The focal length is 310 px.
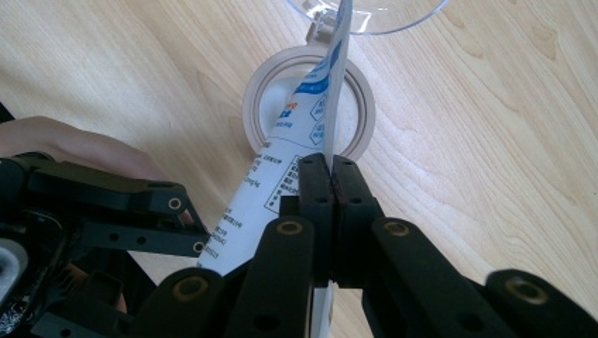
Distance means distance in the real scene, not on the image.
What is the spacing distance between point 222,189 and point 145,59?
4.92 inches

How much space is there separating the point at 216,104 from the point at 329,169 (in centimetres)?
18.3

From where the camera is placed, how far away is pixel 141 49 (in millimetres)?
253

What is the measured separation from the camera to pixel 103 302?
144 mm

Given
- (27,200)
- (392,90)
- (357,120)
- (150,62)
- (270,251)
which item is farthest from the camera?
(392,90)

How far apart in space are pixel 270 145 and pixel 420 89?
0.681 feet

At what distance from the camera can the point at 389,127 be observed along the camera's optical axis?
280 mm

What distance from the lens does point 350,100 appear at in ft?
0.607

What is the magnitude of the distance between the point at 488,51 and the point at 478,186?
129mm

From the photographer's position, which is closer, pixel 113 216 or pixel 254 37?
pixel 113 216

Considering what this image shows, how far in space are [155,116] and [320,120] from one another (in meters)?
0.179

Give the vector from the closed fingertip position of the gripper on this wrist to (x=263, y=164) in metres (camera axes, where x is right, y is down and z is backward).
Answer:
(-0.024, -0.009, -0.022)

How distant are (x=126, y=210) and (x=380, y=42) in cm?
24.6

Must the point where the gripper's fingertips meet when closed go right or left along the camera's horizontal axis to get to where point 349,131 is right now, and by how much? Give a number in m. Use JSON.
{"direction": "right", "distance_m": 0.022}

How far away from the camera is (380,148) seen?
28.0cm

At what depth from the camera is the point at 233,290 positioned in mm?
64

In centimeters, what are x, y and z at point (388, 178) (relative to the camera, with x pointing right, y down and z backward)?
(8.3, 0.9, -28.2)

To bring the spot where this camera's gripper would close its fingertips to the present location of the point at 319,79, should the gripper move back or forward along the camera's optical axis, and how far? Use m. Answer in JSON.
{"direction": "forward", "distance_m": 0.033}

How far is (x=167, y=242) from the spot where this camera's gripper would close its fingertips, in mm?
70

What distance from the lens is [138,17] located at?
251 mm

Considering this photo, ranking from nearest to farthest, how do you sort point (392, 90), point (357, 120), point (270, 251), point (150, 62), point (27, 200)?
point (270, 251)
point (27, 200)
point (357, 120)
point (150, 62)
point (392, 90)

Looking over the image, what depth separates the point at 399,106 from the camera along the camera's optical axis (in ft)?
0.920

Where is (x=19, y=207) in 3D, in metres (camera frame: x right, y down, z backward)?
(-0.100, 0.014, -0.108)

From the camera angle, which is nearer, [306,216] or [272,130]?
[306,216]

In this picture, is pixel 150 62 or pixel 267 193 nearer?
pixel 267 193

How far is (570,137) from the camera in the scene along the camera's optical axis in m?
0.303

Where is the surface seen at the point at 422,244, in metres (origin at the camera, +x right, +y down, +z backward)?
(0.027, 0.017, -0.067)
